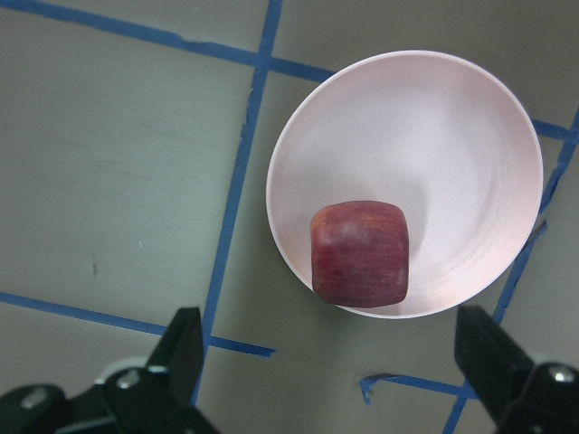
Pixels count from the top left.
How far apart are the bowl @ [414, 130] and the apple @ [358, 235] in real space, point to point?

102 mm

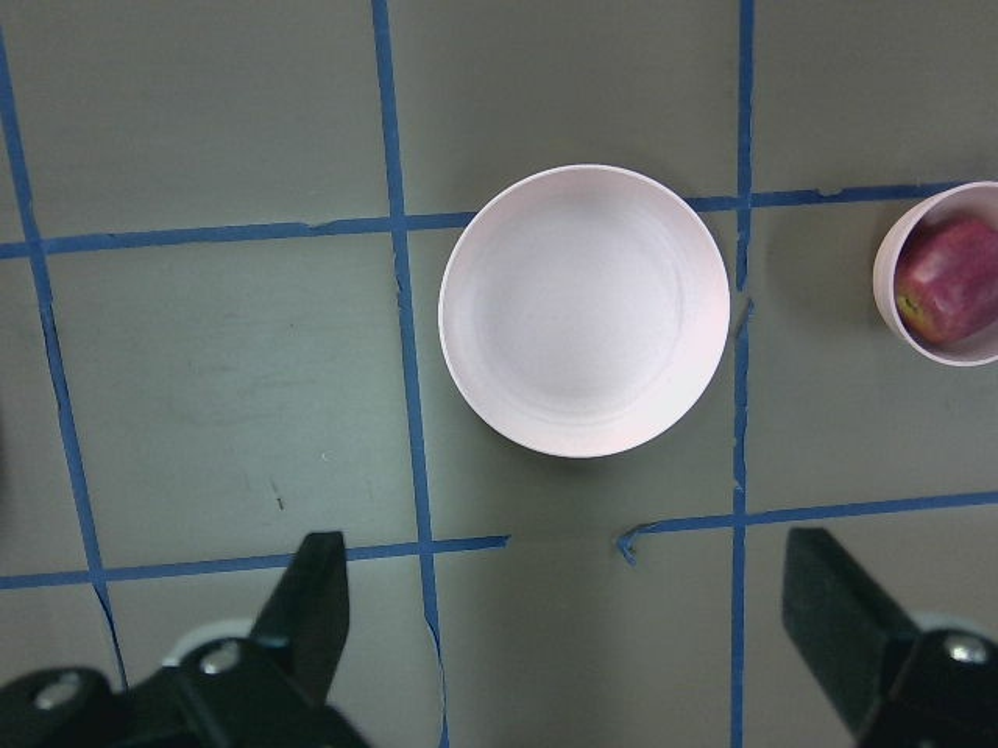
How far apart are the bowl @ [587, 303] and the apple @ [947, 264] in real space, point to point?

232 mm

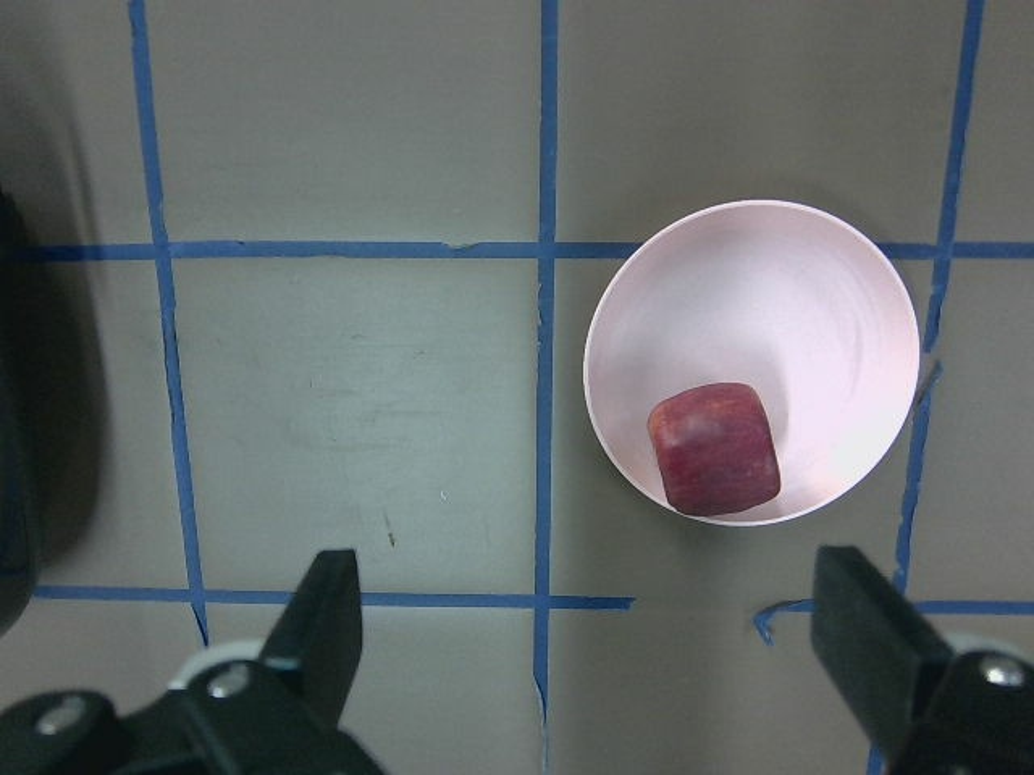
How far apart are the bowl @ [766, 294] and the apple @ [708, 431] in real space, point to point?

106 mm

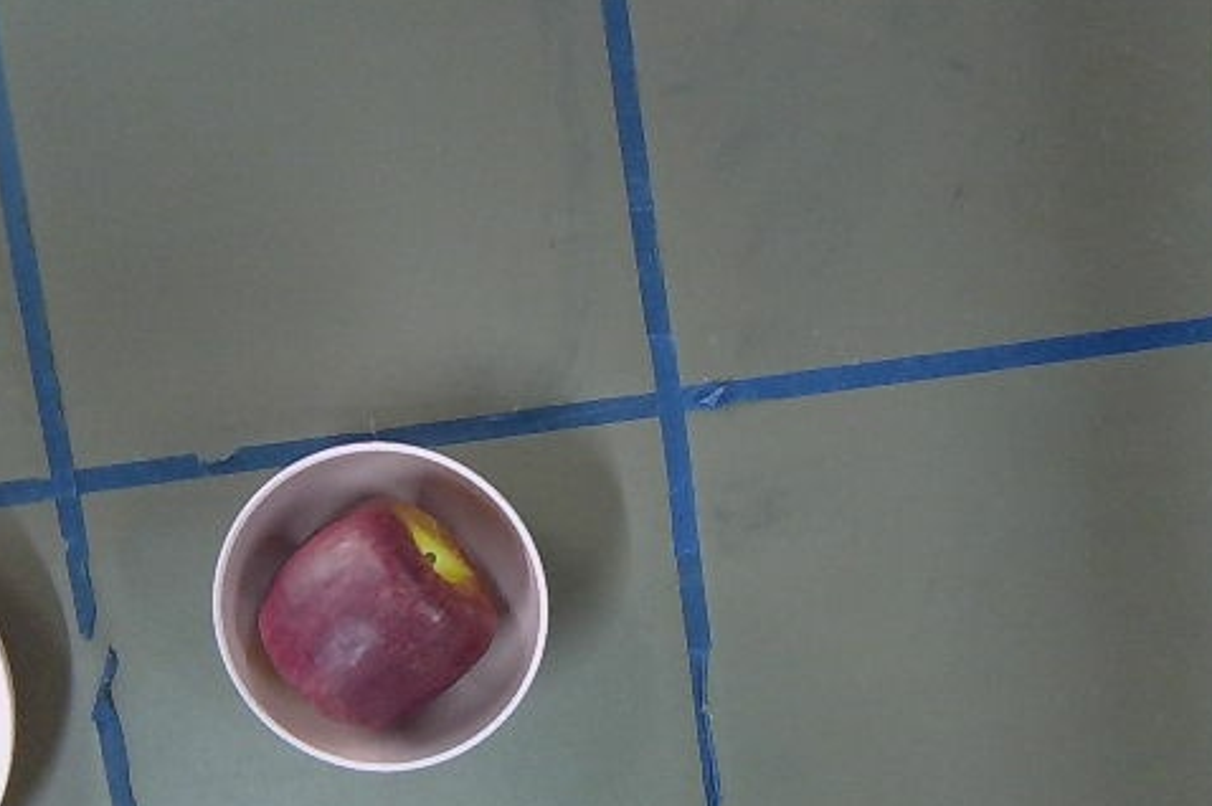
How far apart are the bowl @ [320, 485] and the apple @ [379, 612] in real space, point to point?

60 mm

